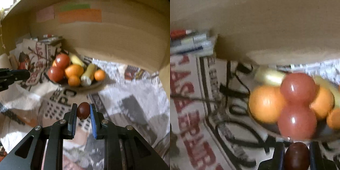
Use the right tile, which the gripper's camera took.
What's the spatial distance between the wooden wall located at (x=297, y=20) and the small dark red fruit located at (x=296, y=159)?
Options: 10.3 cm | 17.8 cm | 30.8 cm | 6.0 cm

30.8 cm

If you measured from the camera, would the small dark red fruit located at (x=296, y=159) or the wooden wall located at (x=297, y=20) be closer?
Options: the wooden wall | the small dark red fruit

the small dark red fruit

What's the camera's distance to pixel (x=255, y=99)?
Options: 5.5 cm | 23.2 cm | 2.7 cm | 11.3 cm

23.2 cm

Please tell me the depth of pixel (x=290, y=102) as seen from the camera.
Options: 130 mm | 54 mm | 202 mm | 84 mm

202 mm

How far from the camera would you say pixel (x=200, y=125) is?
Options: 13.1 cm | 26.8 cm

26.8 cm

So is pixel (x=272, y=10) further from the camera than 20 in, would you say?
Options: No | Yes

No

